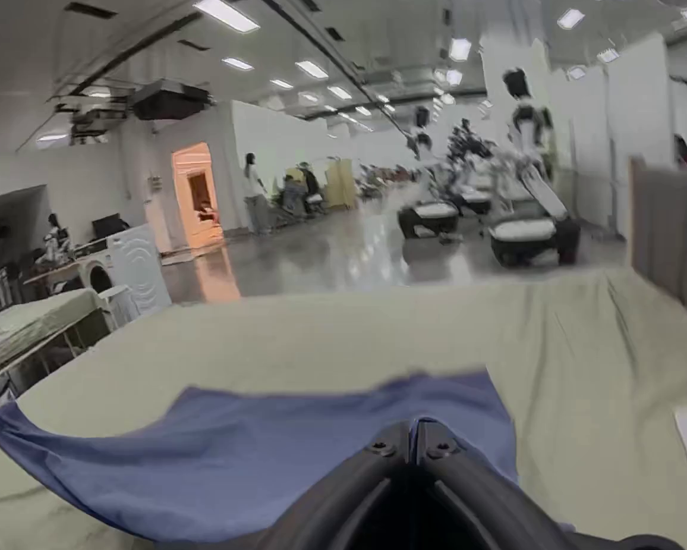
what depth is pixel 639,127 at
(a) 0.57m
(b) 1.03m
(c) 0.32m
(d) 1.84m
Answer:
(d)
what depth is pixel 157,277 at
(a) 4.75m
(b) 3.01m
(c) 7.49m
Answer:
(b)
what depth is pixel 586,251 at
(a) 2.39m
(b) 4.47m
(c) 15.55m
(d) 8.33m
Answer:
(a)
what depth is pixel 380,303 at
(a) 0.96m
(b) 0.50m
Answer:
(a)
